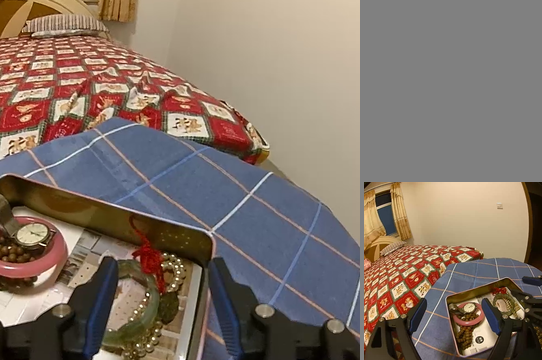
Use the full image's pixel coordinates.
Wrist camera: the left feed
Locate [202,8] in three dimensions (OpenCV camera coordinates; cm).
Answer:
(22.1, -145.5, 173.5)

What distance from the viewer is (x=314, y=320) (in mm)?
185

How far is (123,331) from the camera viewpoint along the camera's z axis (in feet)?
0.427

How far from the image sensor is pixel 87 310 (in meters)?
0.072

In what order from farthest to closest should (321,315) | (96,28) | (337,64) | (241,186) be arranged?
1. (96,28)
2. (337,64)
3. (241,186)
4. (321,315)

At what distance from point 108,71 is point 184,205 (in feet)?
1.803

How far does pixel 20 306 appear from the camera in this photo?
0.471 ft

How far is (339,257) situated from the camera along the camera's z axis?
0.833 feet

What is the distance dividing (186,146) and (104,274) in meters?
0.273

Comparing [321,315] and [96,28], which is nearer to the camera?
[321,315]

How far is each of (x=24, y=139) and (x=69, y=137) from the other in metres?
0.090

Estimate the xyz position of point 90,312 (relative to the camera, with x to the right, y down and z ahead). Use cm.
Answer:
(-3.0, 4.4, 7.1)

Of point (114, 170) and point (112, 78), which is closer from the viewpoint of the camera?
point (114, 170)

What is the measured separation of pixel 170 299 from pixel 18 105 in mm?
428

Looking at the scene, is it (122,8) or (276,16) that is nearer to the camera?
(276,16)

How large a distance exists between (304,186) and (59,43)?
64.85 inches

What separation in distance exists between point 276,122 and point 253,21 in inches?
28.15

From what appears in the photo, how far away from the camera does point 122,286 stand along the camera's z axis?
184mm

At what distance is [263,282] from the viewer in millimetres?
214

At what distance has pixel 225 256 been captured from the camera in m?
0.232

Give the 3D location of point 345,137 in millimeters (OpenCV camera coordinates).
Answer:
(838, -228, 1040)

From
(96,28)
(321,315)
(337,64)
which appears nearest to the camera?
(321,315)

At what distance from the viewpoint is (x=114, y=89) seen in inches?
19.82
